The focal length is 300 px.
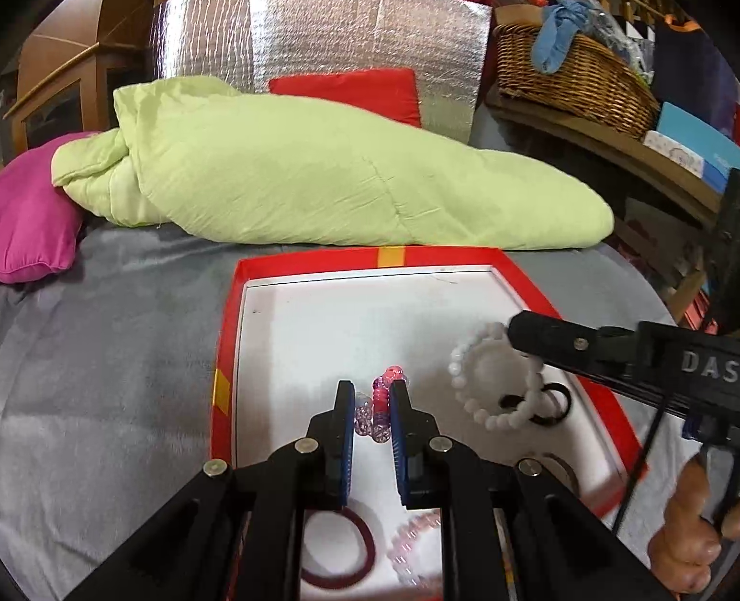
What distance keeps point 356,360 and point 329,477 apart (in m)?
0.13

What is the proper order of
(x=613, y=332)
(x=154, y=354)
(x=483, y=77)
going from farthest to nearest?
(x=483, y=77) > (x=154, y=354) > (x=613, y=332)

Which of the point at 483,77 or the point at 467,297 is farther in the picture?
the point at 483,77

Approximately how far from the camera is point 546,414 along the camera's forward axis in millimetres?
174

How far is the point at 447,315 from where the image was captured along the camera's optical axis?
9.72 inches

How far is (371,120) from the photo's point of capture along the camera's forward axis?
297 mm

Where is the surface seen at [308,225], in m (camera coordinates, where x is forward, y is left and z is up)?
(0.300, 0.065, 0.079)

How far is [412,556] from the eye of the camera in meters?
0.11

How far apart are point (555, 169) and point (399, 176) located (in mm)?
312

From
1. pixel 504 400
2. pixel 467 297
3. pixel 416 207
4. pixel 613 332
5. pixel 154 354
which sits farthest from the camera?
pixel 416 207

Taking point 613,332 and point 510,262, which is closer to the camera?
point 613,332

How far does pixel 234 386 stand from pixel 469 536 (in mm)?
169

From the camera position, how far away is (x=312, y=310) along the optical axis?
23.7cm

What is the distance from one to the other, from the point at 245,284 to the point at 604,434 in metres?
0.33

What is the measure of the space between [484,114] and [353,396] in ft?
3.49

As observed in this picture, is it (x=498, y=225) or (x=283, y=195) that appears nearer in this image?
(x=283, y=195)

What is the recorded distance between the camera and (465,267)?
297 millimetres

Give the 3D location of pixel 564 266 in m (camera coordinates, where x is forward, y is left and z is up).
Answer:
(0.360, -0.283, 0.052)

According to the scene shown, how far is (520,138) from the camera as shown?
0.85m

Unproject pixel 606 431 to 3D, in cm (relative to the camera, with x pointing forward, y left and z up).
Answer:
(15.6, -18.5, -9.9)

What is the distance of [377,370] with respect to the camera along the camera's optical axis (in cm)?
19.9

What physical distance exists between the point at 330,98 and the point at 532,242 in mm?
633

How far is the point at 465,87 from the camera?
0.70m
